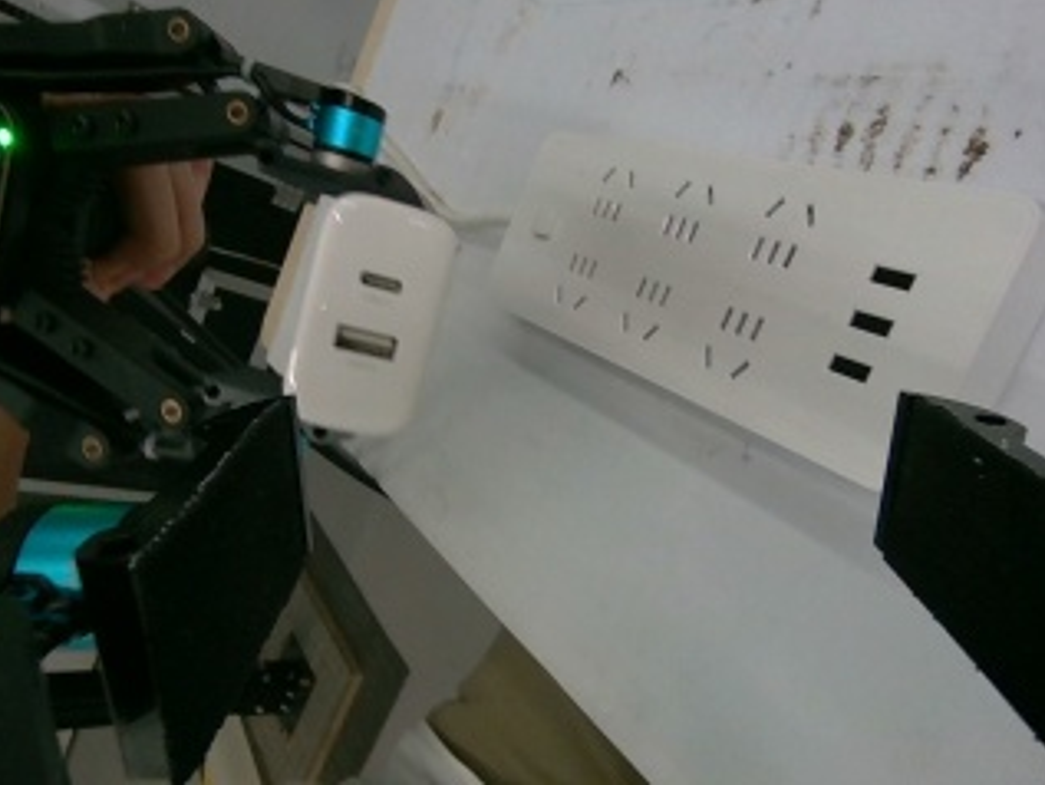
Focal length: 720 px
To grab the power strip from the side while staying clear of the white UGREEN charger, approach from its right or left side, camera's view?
right
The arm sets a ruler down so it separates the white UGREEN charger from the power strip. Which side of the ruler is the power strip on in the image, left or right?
right
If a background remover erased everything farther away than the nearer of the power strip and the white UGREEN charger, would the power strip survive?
no
